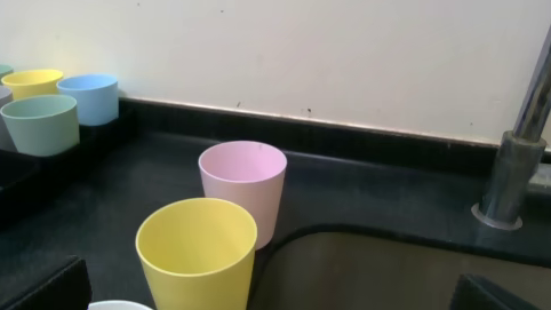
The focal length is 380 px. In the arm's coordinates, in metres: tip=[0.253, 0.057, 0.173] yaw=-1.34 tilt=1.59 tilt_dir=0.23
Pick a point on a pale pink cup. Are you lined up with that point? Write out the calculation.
Pale pink cup: pixel (242, 166)
Going straight down, the gripper lands: below the image
Error right in the image ≈ -0.031 m
Error up in the image ≈ 0.237 m
Image right, in the arm's axes = (cos(yaw), sin(yaw)) = (cos(-1.34), sin(-1.34)) = (0.229, -0.973)
Image up, in the arm's axes = (-sin(yaw), cos(yaw)) = (0.973, 0.229)
Move = error right × image right + error up × image up = -0.031 × (0.229, -0.973) + 0.237 × (0.973, 0.229) = (0.224, 0.084) m
Goal = tip + move = (0.253, 0.057) + (0.224, 0.084) = (0.477, 0.141) m
Distance to move = √(0.224² + 0.084²) = 0.239 m
Lined up (within 0.02 m)? 0.239 ≥ 0.02, so no
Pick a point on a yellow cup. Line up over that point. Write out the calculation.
Yellow cup: pixel (197, 236)
Going straight down, the gripper lands: below the image
Error right in the image ≈ -0.057 m
Error up in the image ≈ 0.143 m
Image right, in the arm's axes = (cos(yaw), sin(yaw)) = (cos(-1.34), sin(-1.34)) = (0.229, -0.973)
Image up, in the arm's axes = (-sin(yaw), cos(yaw)) = (0.973, 0.229)
Move = error right × image right + error up × image up = -0.057 × (0.229, -0.973) + 0.143 × (0.973, 0.229) = (0.126, 0.088) m
Goal = tip + move = (0.253, 0.057) + (0.126, 0.088) = (0.379, 0.145) m
Distance to move = √(0.126² + 0.088²) = 0.154 m
Already lined up (within 0.02 m)? 0.154 ≥ 0.02, so no
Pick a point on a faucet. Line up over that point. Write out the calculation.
Faucet: pixel (517, 166)
Going straight down, the gripper lands: below the image
Error right in the image ≈ 0.226 m
Error up in the image ≈ 0.238 m
Image right, in the arm's axes = (cos(yaw), sin(yaw)) = (cos(-1.34), sin(-1.34)) = (0.229, -0.973)
Image up, in the arm's axes = (-sin(yaw), cos(yaw)) = (0.973, 0.229)
Move = error right × image right + error up × image up = 0.226 × (0.229, -0.973) + 0.238 × (0.973, 0.229) = (0.283, -0.165) m
Goal = tip + move = (0.253, 0.057) + (0.283, -0.165) = (0.536, -0.108) m
Distance to move = √(0.283² + (-0.165)²) = 0.328 m
Already lined up (within 0.02 m)? 0.328 ≥ 0.02, so no
